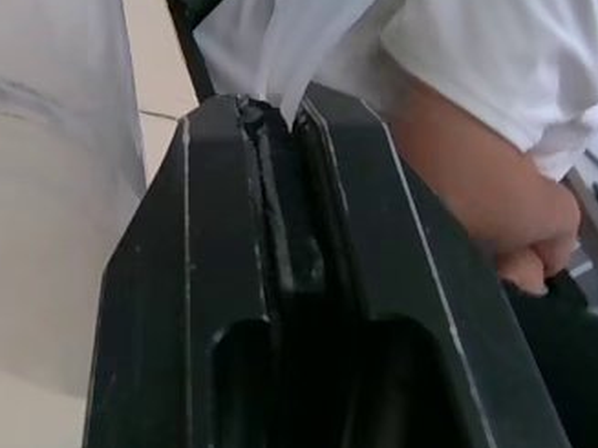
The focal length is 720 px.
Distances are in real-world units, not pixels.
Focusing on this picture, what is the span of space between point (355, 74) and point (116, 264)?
0.632m

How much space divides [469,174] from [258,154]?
56.9cm

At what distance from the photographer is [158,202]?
65 millimetres

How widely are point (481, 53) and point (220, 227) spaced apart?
57.1 cm

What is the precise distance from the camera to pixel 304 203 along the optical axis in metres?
0.068

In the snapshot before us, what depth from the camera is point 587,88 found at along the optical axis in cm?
61.8

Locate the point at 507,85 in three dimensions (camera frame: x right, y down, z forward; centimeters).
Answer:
(16.6, -11.3, 59.9)

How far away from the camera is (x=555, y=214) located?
2.161ft

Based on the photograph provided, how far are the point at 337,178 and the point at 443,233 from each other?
0.033 ft

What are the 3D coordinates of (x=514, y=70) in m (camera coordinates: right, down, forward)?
(0.171, -0.124, 0.595)

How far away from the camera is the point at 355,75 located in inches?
26.52

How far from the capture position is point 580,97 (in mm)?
625

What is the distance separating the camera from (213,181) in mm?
66

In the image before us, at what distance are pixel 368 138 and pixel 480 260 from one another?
16 mm

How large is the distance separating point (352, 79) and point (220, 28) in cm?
14.3

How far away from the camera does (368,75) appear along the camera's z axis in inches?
26.15

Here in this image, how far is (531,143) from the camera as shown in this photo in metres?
0.619

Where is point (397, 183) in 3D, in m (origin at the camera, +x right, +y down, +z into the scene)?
(0.009, -0.004, 0.067)
